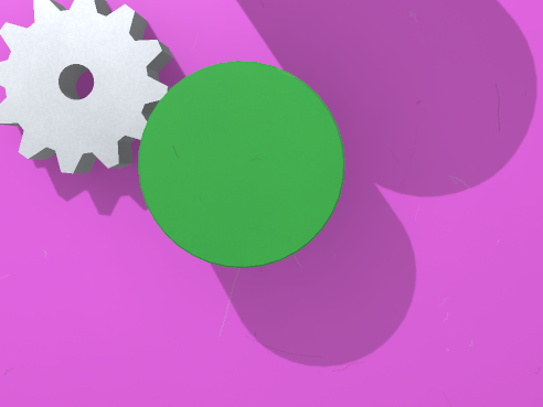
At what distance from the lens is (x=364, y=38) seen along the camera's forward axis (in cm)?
25.2

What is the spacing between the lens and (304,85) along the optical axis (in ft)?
0.701

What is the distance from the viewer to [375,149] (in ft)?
0.831

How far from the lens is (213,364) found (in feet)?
0.857

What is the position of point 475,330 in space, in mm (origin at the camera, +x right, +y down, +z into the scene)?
(67, 42, 254)

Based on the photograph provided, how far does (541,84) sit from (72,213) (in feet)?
0.520

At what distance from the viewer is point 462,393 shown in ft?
0.838

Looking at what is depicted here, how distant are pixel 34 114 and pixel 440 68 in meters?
0.128

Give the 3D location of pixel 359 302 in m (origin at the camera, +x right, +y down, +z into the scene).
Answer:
(0.029, 0.033, 0.256)

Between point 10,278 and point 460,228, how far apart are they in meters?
0.149

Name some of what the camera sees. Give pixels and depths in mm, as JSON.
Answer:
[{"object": "cylinder", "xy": [241, 164], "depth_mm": 216}, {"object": "gear", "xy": [56, 74], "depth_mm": 243}]

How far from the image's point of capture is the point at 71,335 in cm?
26.4

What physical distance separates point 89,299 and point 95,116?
6.2 cm

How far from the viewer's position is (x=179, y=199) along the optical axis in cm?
21.8

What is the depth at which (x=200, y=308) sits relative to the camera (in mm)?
260
